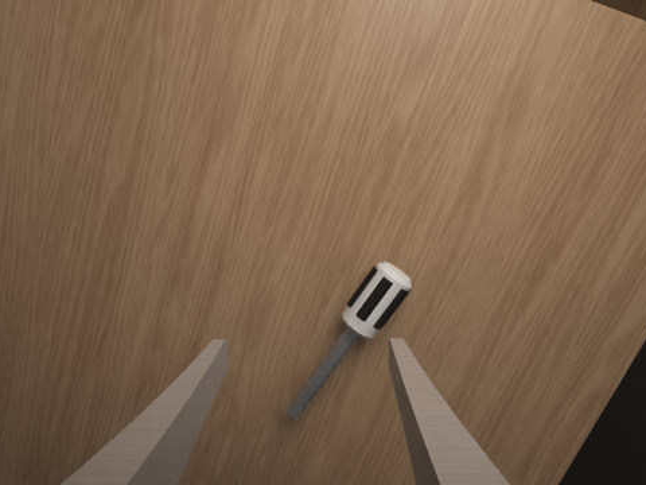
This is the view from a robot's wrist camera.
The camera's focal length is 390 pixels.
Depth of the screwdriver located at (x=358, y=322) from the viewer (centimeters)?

20.6 cm.

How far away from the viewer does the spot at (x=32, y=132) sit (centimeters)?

21.5 cm.

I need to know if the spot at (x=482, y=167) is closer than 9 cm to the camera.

No.

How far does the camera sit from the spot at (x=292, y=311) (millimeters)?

230 mm.

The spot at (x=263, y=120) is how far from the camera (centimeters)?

20.7 cm.

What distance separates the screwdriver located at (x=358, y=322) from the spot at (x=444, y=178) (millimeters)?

90 mm.

